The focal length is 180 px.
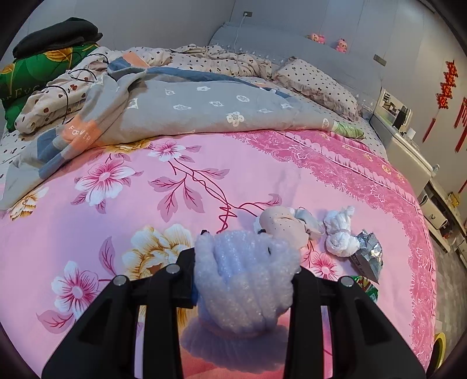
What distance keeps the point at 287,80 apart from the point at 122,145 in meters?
1.390

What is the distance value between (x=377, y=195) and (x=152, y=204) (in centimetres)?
47.7

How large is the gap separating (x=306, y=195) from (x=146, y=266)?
0.260m

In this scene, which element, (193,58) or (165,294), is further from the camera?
(193,58)

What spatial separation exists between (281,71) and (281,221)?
1494mm

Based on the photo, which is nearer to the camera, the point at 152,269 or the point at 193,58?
the point at 152,269

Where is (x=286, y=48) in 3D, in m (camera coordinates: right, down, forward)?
(0.549, -1.485, 1.404)

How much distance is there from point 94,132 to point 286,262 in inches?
13.07

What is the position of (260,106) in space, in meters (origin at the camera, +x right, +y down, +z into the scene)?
(0.080, -0.249, 0.496)

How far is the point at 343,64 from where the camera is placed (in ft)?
4.076

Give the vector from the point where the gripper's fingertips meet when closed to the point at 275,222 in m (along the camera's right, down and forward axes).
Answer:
(0.044, 0.001, 0.059)

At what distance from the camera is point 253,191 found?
0.896 ft

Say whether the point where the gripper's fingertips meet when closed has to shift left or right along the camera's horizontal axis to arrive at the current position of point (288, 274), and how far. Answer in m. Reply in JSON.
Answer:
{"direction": "right", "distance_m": 0.026}

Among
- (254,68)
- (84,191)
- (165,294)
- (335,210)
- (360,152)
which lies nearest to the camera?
(165,294)

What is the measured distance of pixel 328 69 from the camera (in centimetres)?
130.0

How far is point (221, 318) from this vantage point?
0.206ft

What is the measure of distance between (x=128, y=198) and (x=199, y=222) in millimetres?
98

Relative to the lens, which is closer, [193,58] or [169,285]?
[169,285]

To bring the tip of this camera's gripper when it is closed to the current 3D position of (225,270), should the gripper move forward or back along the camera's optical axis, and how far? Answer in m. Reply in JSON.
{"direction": "back", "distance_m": 0.056}

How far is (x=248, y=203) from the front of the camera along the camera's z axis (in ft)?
0.833

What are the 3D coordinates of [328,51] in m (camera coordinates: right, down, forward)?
(0.998, -1.461, 1.272)

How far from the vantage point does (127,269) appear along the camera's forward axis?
14.5 cm

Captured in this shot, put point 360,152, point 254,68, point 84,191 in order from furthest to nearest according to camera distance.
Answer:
1. point 254,68
2. point 360,152
3. point 84,191

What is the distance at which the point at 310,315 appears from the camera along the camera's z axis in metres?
0.050

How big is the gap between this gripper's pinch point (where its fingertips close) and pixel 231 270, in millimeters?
56

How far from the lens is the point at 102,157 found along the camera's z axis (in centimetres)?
24.2

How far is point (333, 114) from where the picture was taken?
1.096 metres
